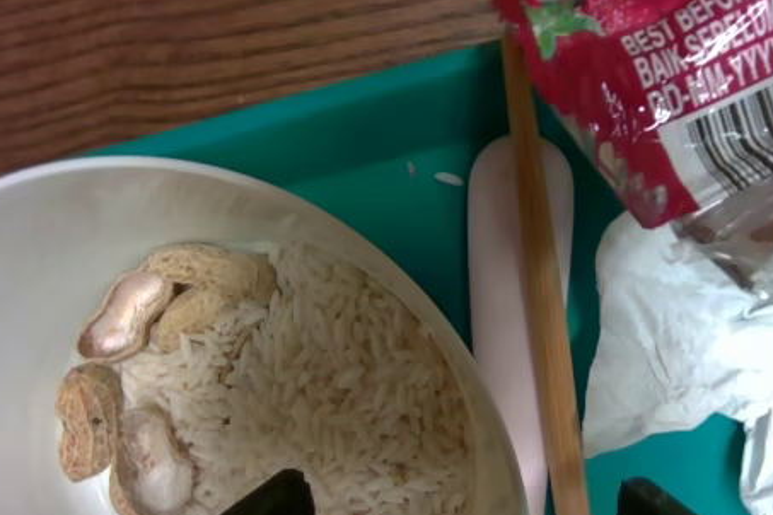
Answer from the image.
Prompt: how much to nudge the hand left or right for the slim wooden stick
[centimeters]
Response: 1.8 to the right

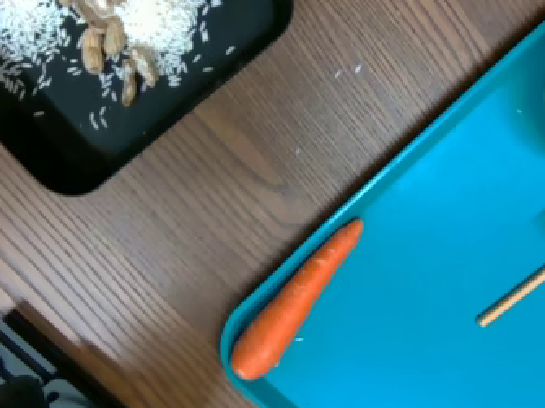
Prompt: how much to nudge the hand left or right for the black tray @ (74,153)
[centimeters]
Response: 14.8 to the left

